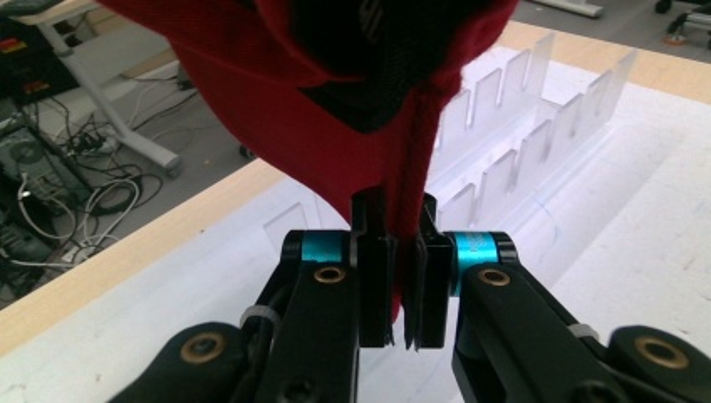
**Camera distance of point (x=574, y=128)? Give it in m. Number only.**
0.267

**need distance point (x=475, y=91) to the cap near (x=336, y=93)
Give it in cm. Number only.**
22.2

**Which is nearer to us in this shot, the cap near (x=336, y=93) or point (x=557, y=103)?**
cap near (x=336, y=93)

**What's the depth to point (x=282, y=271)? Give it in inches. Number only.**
3.3

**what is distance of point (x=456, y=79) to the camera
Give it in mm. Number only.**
71

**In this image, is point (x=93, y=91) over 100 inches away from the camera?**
no

